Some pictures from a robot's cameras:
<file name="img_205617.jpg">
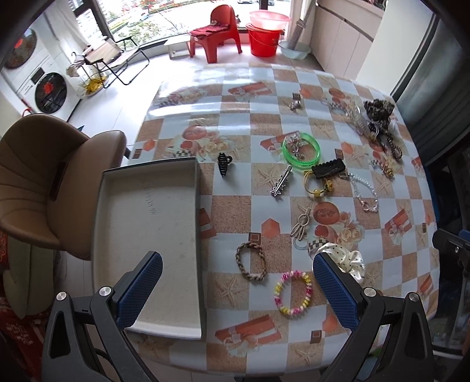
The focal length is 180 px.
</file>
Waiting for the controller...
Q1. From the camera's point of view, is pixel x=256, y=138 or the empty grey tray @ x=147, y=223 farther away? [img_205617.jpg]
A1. My answer is pixel x=256, y=138.

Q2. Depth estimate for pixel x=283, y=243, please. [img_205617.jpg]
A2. Maybe 0.279 meters.

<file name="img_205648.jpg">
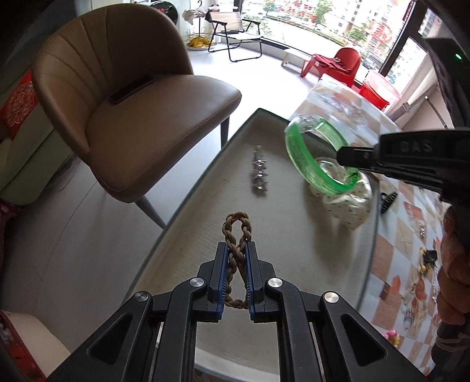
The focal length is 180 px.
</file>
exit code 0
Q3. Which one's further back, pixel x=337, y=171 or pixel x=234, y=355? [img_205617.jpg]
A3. Pixel x=337, y=171 is further.

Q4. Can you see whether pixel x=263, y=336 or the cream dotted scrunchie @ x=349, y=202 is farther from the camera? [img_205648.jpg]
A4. The cream dotted scrunchie @ x=349, y=202, it's more distant.

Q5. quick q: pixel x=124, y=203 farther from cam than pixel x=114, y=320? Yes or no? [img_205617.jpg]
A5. yes

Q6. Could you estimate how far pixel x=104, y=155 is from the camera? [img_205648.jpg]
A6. That's 0.349 meters.

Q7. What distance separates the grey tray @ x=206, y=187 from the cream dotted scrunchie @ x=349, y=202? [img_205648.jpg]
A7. Roughly 0.157 meters.

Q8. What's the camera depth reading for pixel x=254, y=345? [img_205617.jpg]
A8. Pixel x=254, y=345 sits about 0.223 meters away.

